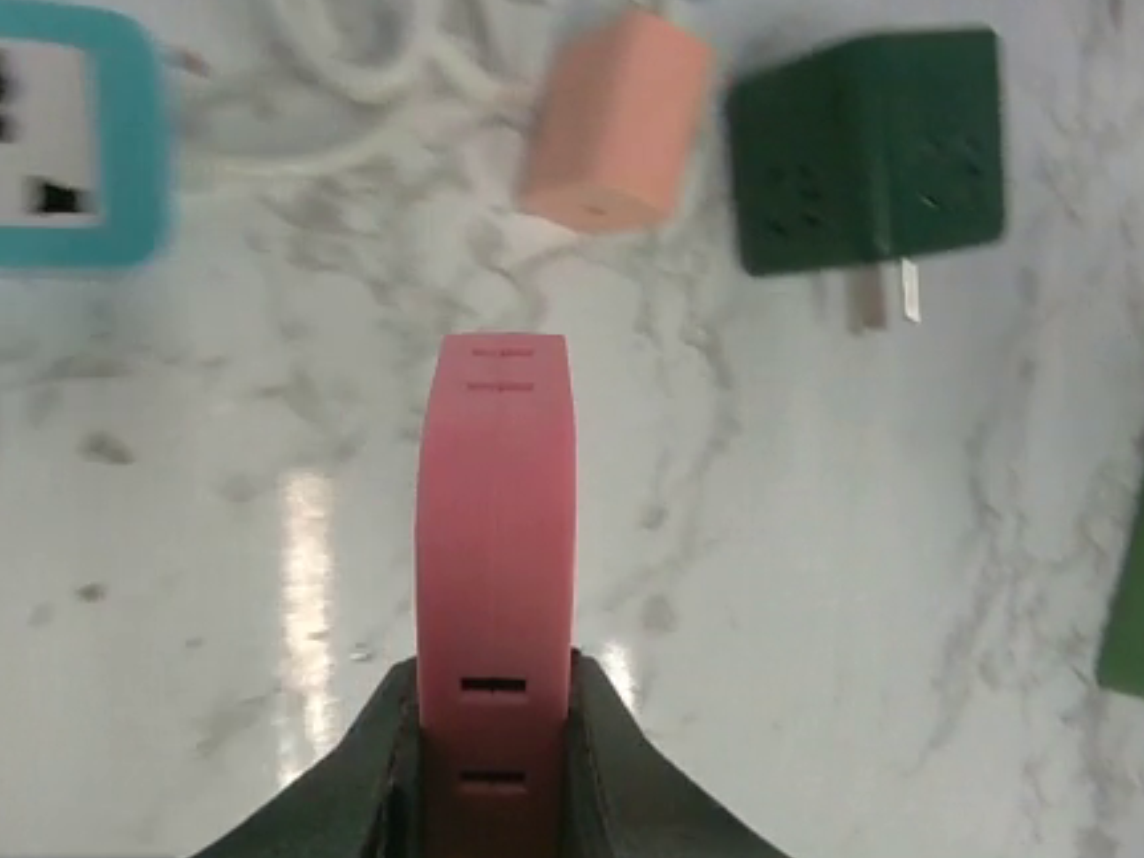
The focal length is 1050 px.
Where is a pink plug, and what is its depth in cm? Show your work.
Pixel: (497, 479)
Edges: (418, 612), (571, 612)
Span in pixels = 571 - 418 = 153 px
Actual span ≈ 1.6 cm
Depth = focal length * actual span / span in pixels = 1050 * 1.6 / 153 = 11.0 cm
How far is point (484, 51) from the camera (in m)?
0.27
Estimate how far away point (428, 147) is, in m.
0.27
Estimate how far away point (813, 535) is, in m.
0.35
